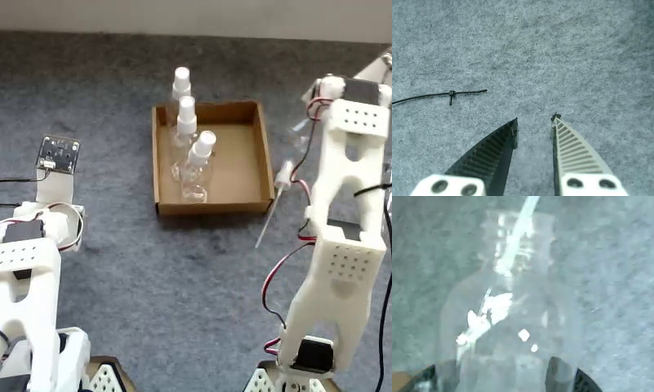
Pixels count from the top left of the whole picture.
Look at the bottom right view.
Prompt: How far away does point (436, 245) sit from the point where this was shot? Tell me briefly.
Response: Roughly 0.215 m.

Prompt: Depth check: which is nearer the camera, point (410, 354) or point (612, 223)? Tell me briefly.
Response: The nearer one is point (612, 223).

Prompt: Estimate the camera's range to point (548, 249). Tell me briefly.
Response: The camera is 0.194 m from point (548, 249).

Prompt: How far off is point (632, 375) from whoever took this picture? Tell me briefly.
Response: 0.181 m.

